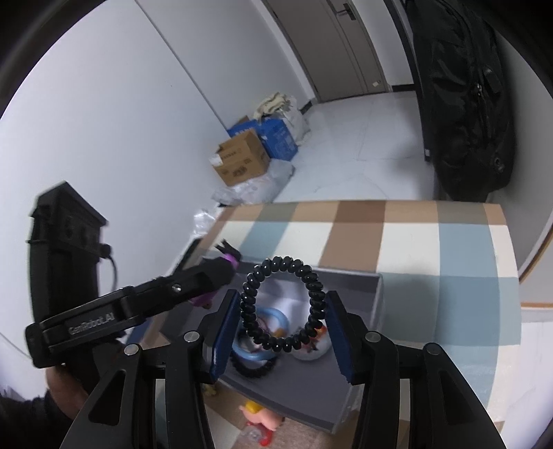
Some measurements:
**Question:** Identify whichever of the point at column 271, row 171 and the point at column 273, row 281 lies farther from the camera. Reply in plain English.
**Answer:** Comparing the point at column 273, row 281 and the point at column 271, row 171, the more distant object is the point at column 271, row 171.

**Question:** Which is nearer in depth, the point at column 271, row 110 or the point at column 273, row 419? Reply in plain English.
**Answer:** Of the point at column 273, row 419 and the point at column 271, row 110, the one nearer the lens is the point at column 273, row 419.

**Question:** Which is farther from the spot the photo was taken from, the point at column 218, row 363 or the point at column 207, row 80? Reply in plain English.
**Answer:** Looking at the point at column 218, row 363 and the point at column 207, row 80, the one further back is the point at column 207, row 80.

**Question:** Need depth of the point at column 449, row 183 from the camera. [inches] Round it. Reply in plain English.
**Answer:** The distance between the camera and the point at column 449, row 183 comes out to 12 inches.

